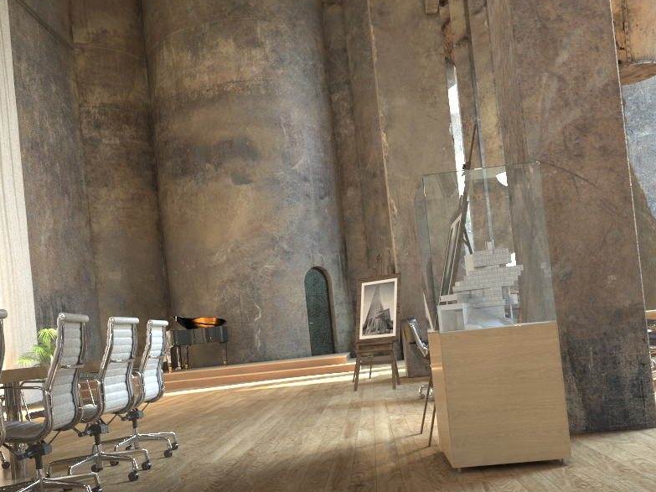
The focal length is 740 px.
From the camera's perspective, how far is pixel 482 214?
5715 cm

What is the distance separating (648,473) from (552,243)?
176cm

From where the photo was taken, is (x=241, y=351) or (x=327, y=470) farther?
(x=241, y=351)

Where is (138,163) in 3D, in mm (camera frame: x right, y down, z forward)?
(-5126, -2203, 20115)

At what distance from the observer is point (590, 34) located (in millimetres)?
4838

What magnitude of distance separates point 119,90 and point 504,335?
18.1m

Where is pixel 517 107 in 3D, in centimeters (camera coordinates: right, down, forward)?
(123, -89, 493)

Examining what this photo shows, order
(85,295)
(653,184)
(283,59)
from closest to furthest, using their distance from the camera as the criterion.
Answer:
(653,184)
(85,295)
(283,59)

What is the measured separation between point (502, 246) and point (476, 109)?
4589 cm

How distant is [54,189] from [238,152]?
4.51m

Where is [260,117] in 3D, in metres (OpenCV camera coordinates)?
(-1.71, -3.20, 18.91)

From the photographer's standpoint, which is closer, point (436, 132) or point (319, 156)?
point (436, 132)

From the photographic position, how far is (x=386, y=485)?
355cm

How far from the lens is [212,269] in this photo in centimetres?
1856

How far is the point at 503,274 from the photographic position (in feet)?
103

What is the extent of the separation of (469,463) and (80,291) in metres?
15.5

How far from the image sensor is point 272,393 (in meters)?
11.0

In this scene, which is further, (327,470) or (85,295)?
(85,295)

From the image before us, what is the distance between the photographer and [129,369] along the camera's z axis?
485cm

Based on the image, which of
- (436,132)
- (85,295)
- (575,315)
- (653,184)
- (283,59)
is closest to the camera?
(575,315)

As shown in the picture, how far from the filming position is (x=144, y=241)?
65.0ft

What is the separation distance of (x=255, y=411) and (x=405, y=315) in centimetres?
393

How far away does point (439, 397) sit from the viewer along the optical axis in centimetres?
410
